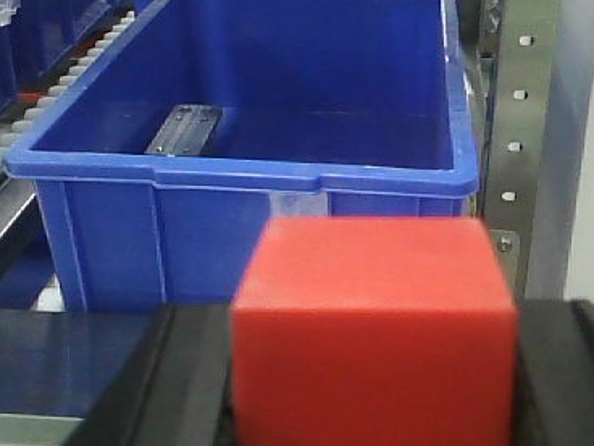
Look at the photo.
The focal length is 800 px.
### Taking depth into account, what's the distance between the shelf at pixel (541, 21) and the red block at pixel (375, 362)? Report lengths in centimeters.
62.5 cm

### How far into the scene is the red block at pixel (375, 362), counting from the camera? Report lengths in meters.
0.088 m

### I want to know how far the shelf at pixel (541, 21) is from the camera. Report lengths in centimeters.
65.1 cm

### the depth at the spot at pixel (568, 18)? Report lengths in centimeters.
78.8 cm

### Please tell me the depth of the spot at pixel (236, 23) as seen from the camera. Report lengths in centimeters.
98.9 cm

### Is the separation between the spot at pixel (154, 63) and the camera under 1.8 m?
yes

